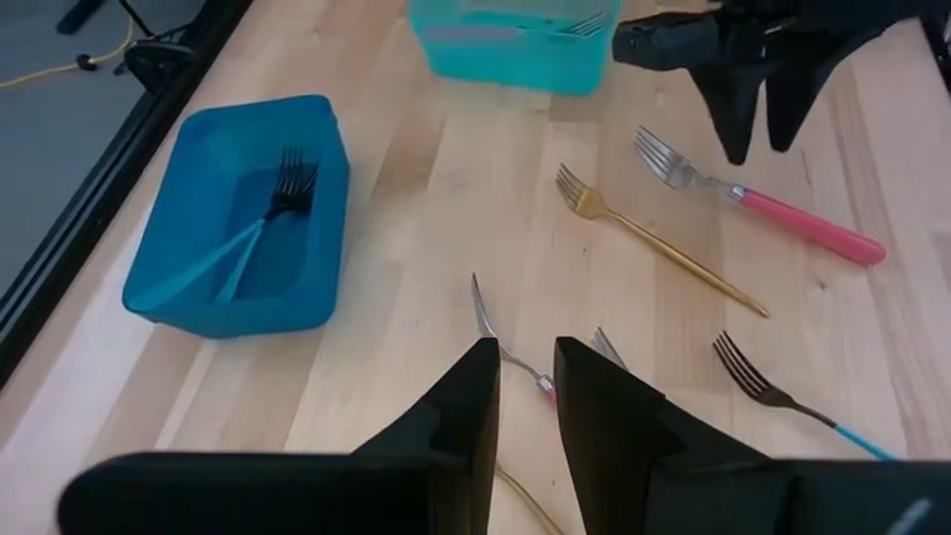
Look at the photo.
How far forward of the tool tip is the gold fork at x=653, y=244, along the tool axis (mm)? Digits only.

249

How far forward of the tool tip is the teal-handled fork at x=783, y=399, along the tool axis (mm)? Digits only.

150

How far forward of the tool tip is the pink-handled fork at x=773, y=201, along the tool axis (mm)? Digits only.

252

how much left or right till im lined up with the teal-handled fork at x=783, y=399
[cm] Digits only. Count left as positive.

-17.4

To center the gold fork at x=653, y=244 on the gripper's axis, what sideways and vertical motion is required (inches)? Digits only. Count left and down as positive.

(-4.7, 1.9)

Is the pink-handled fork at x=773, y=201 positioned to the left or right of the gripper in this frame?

right

